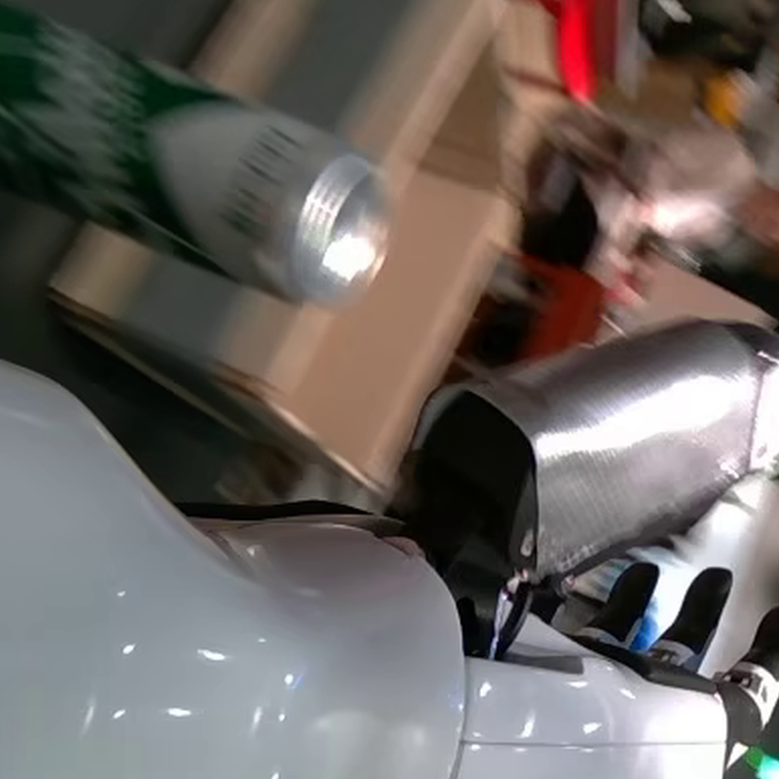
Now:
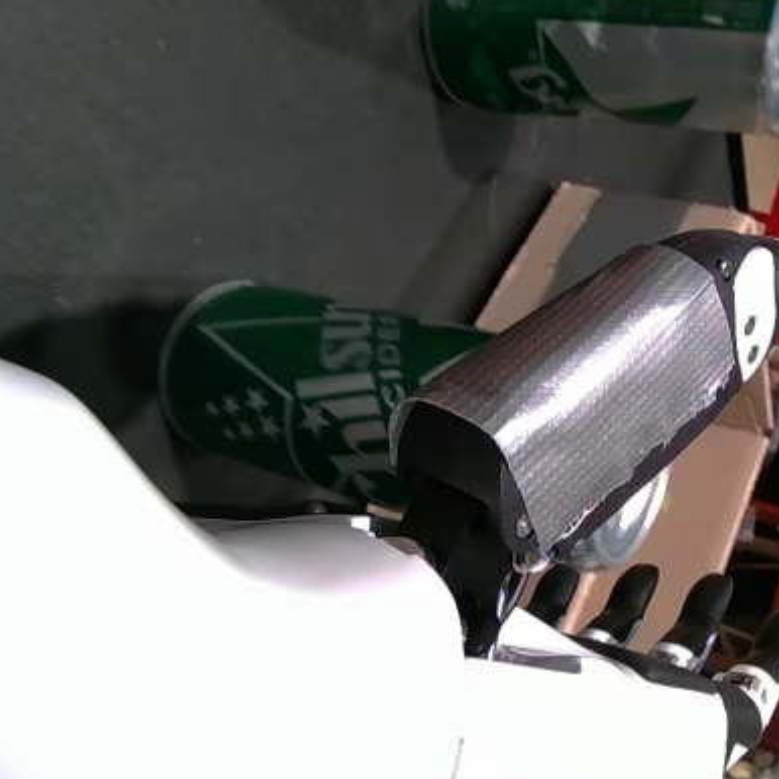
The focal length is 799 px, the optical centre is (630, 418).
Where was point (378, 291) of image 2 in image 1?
[98, 5]
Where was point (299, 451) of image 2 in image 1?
[24, 170]
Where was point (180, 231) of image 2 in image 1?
out of view
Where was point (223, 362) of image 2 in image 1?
out of view
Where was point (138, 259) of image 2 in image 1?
out of view
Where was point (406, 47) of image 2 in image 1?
out of view
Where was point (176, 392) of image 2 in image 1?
out of view
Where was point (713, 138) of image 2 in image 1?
out of view
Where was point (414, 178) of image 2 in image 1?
out of view
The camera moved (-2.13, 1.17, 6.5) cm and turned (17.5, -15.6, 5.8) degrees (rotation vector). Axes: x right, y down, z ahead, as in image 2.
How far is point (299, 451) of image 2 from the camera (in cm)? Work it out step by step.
Same point in image 1: (24, 170)
Lens distortion: too large to triangulate
Depth by eye ~ 19.6 cm
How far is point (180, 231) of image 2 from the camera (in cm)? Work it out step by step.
Same point in image 1: out of view, so can't triangulate
Depth by eye ~ 21.0 cm
